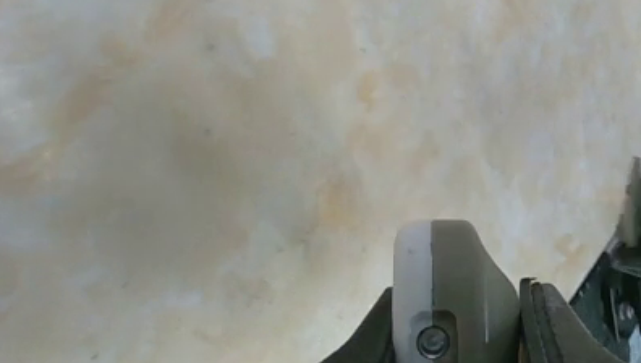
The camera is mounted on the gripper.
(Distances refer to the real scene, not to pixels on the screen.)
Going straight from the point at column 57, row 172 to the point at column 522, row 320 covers 13.1 cm.
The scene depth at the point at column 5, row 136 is 18.9 cm.
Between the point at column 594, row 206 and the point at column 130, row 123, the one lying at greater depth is the point at column 594, row 206.
